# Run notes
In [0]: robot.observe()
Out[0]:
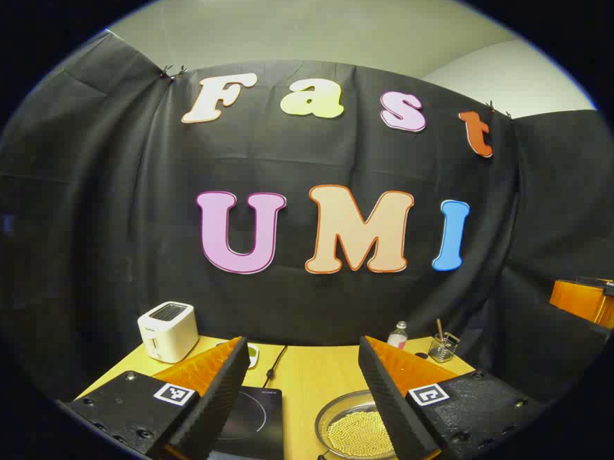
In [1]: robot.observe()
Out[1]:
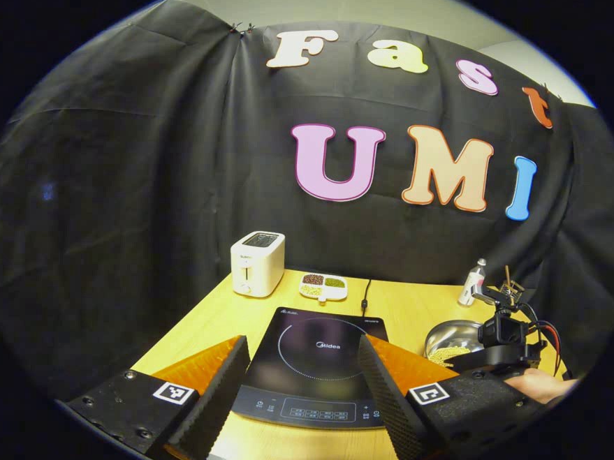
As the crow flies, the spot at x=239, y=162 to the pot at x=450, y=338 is 0.89 meters.
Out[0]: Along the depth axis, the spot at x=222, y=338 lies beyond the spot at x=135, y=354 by 0.24 meters.
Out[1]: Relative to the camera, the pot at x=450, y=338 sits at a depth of 0.37 meters.
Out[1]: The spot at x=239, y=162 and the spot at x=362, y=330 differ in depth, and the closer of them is the spot at x=362, y=330.
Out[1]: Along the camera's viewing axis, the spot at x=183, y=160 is 0.65 meters out.
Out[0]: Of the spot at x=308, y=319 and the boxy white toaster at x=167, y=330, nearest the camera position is the boxy white toaster at x=167, y=330.
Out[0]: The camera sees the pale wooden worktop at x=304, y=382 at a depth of 0.49 meters.
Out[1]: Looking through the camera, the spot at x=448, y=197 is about 0.65 meters away.
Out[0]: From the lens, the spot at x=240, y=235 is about 0.69 meters away.
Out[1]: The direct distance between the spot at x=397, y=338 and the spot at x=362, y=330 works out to 0.11 meters.
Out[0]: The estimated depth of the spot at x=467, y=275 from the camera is 0.69 meters.
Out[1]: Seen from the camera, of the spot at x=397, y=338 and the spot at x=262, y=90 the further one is the spot at x=262, y=90.
